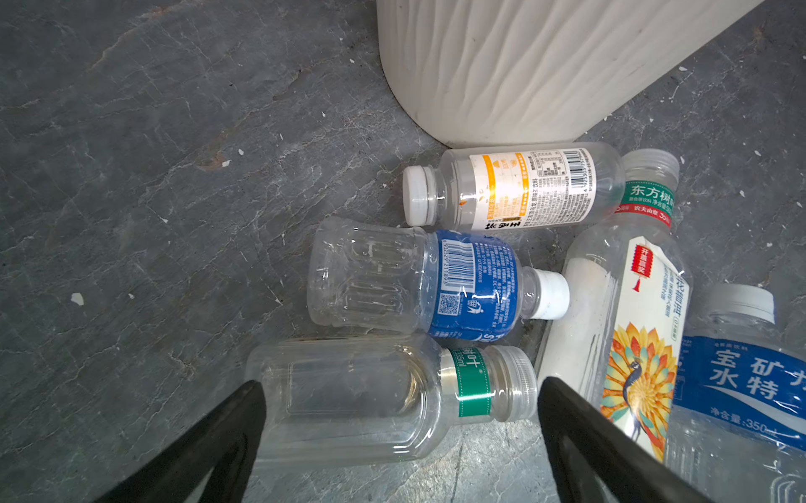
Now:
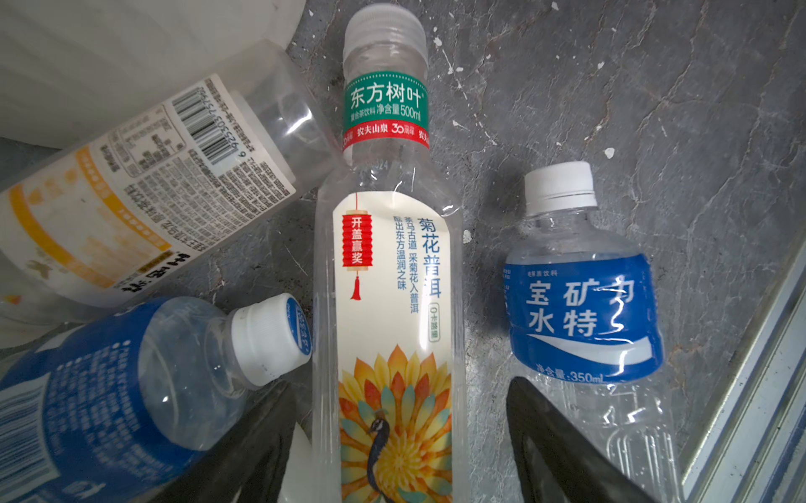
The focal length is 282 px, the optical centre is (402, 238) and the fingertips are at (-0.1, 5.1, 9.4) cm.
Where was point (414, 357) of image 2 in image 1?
[662, 341]
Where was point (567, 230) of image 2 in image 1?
[749, 330]
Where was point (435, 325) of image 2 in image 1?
[675, 330]
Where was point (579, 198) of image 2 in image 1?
[763, 313]
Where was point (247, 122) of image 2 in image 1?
[595, 176]
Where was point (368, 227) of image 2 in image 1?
[651, 257]
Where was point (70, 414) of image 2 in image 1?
[488, 266]
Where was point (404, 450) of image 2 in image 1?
[647, 389]
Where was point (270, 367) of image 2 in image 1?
[549, 310]
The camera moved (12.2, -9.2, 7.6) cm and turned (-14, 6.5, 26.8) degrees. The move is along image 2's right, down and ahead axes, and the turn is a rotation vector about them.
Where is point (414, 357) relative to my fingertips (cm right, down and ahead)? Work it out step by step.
Same point in image 1: (662, 341)
Lens distortion: small
Corrected for the turn = (662, 341) rotated by (14, -6.5, -26.8) degrees = (609, 158)
Parallax in y = 158 - 357 = -199 px
Pixels from centre = 158 - 238 = -80 px
Depth = (focal length * move down - pixels from centre * move ahead) / parallax = (282 * (-9.2) - (-80) * 7.6) / (-199) = (-2594.4 - (-608)) / (-199) = -1986.4 / (-199) = 10.0 cm
Right of the camera ~ 0.4 cm
Down from the camera ~ 3.9 cm
Offset = (right, down, depth) - fingertips = (0.4, 3.9, 10.0) - (-0.1, 5.1, 9.4) = (0.5, -1.2, 0.6) cm
Between the fingers? maybe
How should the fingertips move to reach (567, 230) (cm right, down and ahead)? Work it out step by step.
Same point in image 1: (749, 330)
Lens distortion: small, but non-square pixels can throw off triangulation
Estimated depth ~ 13.1 cm
Right of the camera = (x - centre x) * depth / focal length = (567 - 402) * 13.1 / 282 = 7.7 cm
Down from the camera = (y - centre y) * depth / focal length = (230 - 238) * 13.1 / 282 = -0.4 cm
Offset = (right, down, depth) - fingertips = (7.7, -0.4, 13.1) - (-0.1, 5.1, 9.4) = (7.8, -5.5, 3.7) cm
Between the fingers? no
